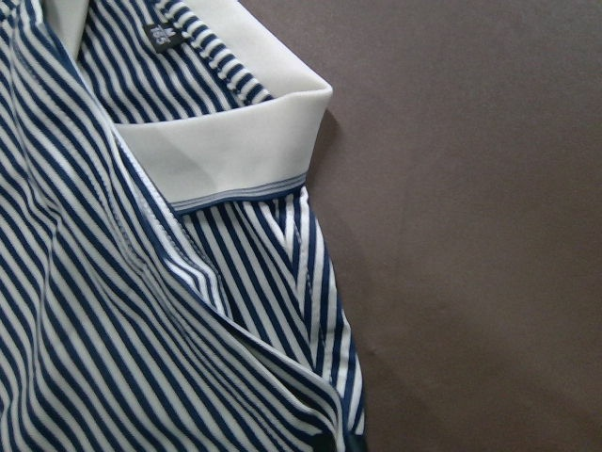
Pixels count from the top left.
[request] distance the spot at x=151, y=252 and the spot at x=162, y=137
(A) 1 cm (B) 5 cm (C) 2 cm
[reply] B
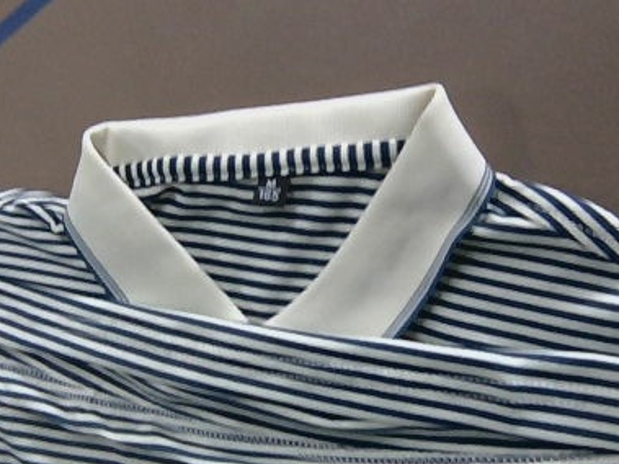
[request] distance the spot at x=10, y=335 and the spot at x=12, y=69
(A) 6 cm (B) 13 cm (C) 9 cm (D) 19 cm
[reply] B
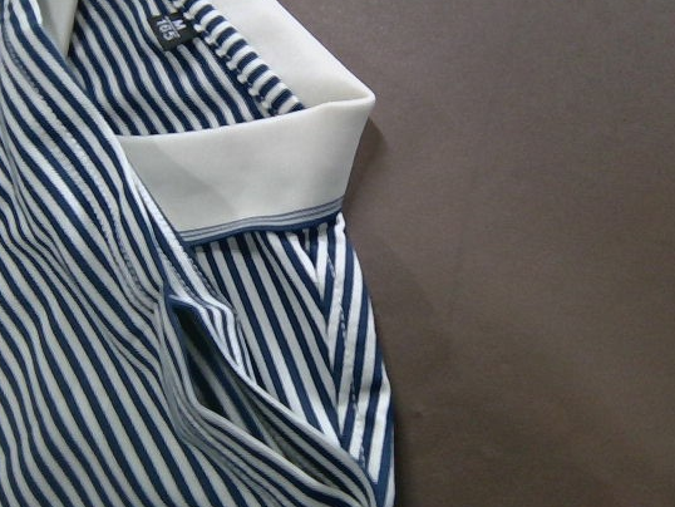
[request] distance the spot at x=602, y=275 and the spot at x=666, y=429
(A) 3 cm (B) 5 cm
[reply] B
